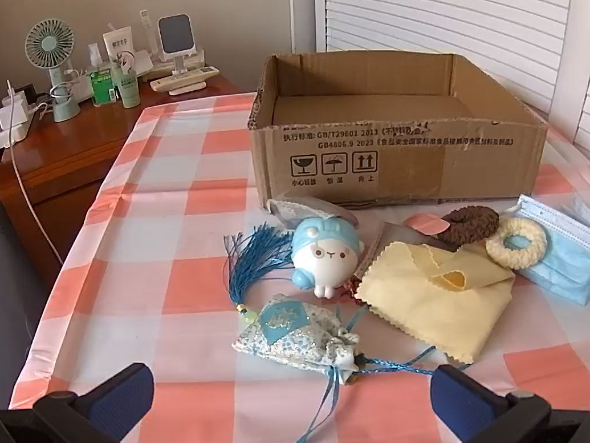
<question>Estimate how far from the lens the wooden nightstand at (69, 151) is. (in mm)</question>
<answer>~620 mm.</answer>
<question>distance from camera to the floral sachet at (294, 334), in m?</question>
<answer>~0.241 m.</answer>
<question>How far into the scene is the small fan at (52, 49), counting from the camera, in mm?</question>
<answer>~650 mm.</answer>
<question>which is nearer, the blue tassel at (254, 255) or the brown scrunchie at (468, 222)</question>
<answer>The brown scrunchie.</answer>
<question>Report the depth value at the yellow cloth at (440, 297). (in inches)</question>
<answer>~9.9 in.</answer>
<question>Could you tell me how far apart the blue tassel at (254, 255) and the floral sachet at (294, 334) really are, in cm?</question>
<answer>~9.8 cm.</answer>
